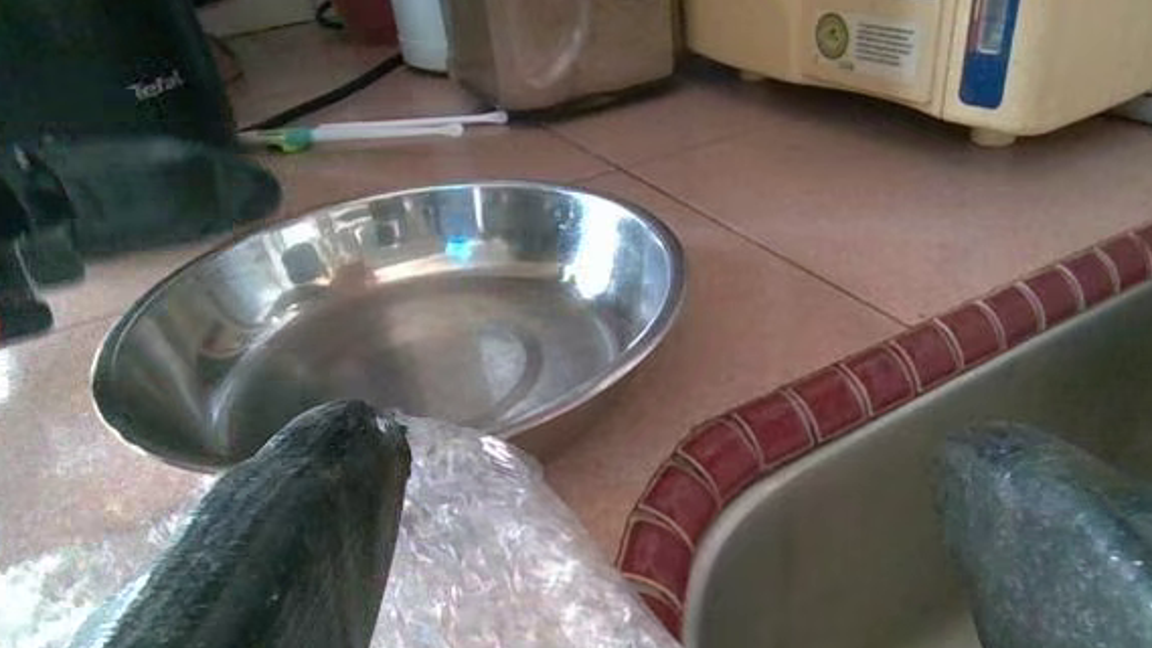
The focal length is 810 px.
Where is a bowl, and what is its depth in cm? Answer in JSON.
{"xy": [397, 300], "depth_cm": 29.8}
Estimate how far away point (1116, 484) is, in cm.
7.6
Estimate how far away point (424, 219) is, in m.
0.300
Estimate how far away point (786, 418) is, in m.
0.226
